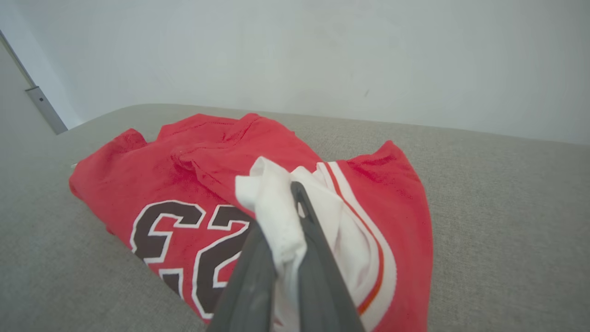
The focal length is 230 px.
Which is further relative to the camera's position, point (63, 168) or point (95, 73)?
point (95, 73)

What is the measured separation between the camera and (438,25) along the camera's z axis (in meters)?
0.368

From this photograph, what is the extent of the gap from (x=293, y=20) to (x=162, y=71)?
39.9cm

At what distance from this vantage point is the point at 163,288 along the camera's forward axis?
0.140m

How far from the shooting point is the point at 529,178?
0.181 metres

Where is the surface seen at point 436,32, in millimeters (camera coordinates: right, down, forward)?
(238, -256, 374)

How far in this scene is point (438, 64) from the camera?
39.9 cm

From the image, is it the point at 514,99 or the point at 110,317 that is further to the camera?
the point at 514,99

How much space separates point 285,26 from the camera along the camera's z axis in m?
0.454

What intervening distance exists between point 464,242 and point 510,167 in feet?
0.369

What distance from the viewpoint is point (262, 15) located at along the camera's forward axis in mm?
456

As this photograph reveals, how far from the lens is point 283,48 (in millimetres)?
478

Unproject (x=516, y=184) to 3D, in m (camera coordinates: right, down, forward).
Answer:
(0.177, 0.000, 0.177)

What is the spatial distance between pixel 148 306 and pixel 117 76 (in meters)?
0.817

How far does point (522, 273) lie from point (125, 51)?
0.887 metres

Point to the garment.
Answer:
(184, 184)

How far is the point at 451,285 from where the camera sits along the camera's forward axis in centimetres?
12.3

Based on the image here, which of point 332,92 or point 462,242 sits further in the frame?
point 332,92
